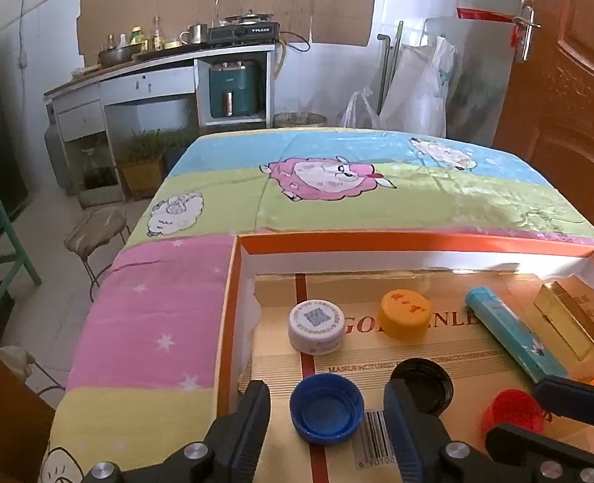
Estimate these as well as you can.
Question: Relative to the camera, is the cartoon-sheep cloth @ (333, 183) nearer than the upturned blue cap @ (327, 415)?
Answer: No

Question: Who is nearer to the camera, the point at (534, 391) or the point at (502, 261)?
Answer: point at (534, 391)

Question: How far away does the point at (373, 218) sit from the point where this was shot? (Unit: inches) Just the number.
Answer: 10.5

